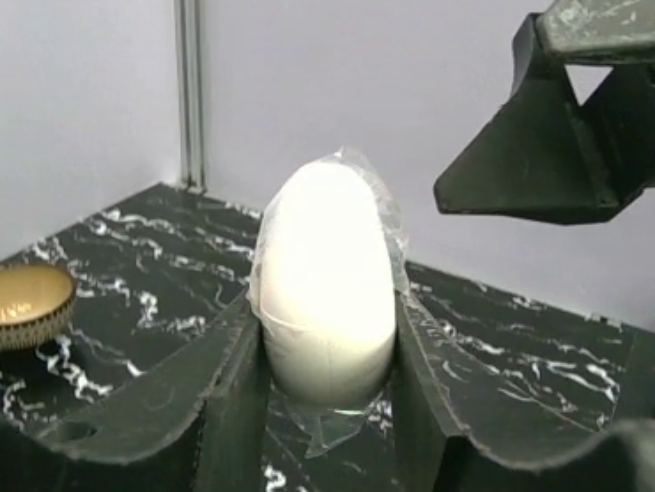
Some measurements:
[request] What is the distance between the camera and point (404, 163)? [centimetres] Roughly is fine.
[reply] 93 centimetres
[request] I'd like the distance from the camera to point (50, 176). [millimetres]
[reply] 878 millimetres
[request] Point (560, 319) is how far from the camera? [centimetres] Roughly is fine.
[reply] 80 centimetres
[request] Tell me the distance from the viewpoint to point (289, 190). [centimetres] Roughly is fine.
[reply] 14 centimetres
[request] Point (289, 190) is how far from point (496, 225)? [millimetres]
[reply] 798 millimetres
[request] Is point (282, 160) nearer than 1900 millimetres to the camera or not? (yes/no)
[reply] yes
